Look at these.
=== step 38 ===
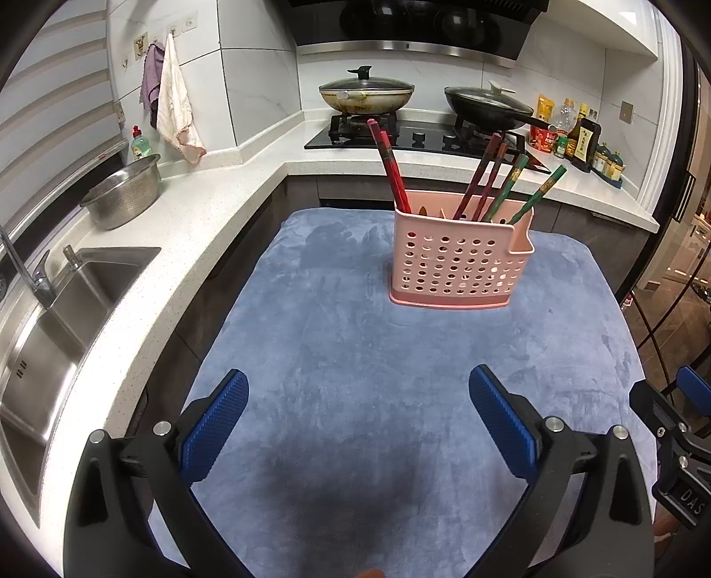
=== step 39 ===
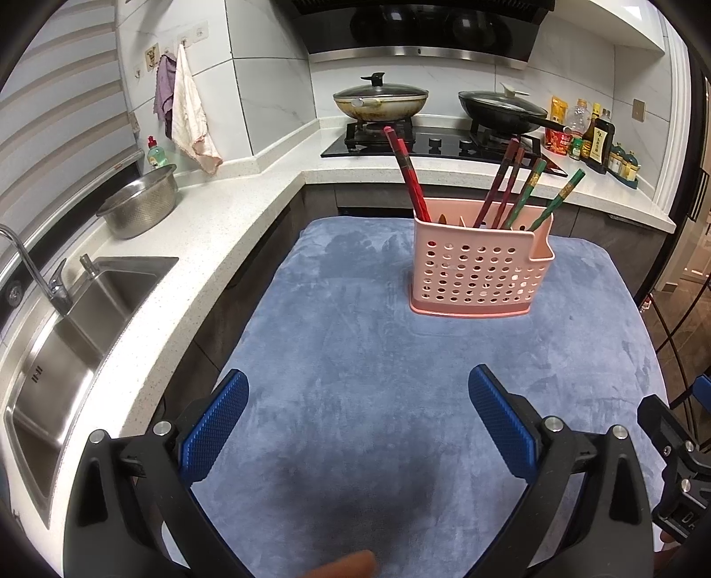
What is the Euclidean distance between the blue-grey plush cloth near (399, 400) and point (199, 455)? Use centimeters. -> 25.5 centimetres
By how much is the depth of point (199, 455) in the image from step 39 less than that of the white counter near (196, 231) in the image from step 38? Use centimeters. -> 36.9 centimetres
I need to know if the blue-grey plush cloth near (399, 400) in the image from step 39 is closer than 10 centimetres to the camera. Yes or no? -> no
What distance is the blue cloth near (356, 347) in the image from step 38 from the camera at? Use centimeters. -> 33.4 centimetres
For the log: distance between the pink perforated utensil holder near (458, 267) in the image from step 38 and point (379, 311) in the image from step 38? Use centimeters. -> 12.3 centimetres
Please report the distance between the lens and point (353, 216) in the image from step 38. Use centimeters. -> 53.5 centimetres
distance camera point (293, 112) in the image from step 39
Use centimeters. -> 84.6 centimetres
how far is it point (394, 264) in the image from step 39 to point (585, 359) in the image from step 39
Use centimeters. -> 34.0 centimetres
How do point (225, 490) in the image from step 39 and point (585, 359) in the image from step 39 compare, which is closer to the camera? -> point (225, 490) in the image from step 39
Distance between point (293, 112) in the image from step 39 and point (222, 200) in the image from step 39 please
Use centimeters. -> 51.5 centimetres
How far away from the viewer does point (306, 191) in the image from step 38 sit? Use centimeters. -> 71.6 centimetres
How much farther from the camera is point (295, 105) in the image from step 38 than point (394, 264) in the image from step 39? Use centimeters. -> 50.8 centimetres
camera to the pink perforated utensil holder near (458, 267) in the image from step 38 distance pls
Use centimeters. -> 31.6 centimetres
